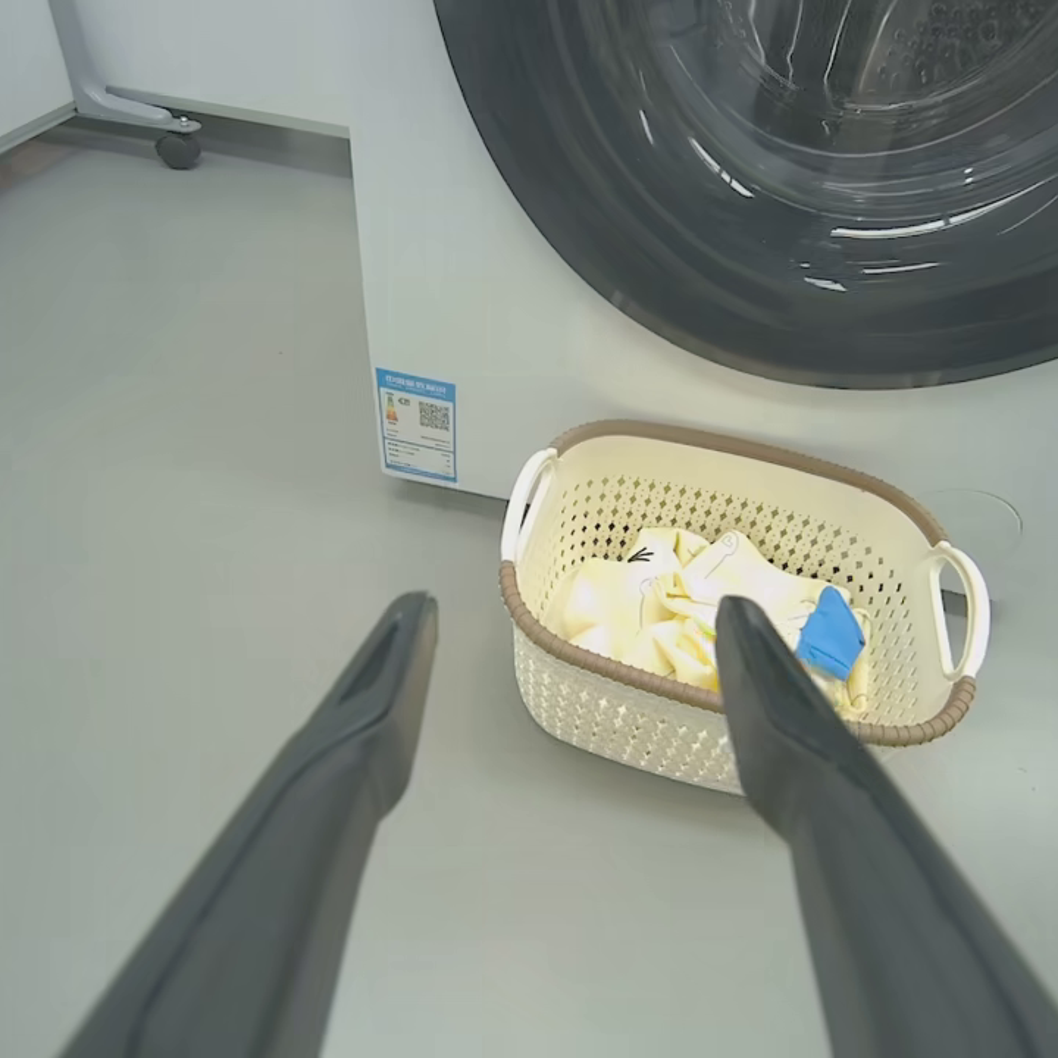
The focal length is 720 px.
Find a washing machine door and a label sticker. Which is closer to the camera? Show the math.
Washing machine door: at (578, 219), depth ≈ 42.3 cm
Label sticker: at (418, 426), depth ≈ 59.8 cm
Compare the depths: 42.3 < 59.8
Closer: washing machine door
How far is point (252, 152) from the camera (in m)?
1.16
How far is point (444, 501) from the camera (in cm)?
66.4
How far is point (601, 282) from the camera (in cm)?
44.5
